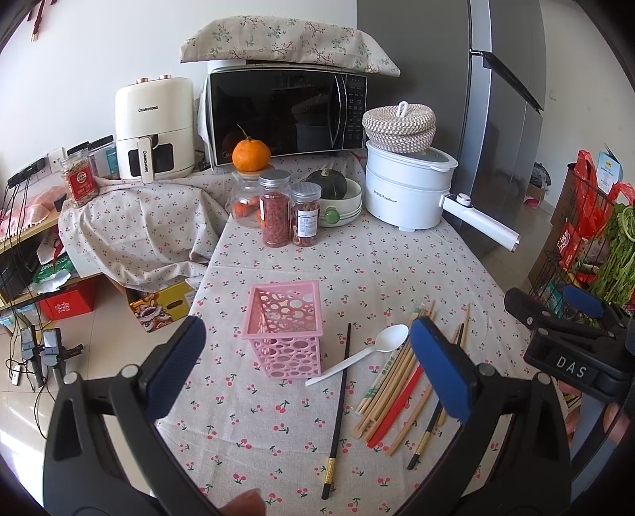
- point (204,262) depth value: 674 mm
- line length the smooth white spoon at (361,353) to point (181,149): 627 mm
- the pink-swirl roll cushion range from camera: can't see any pink-swirl roll cushion
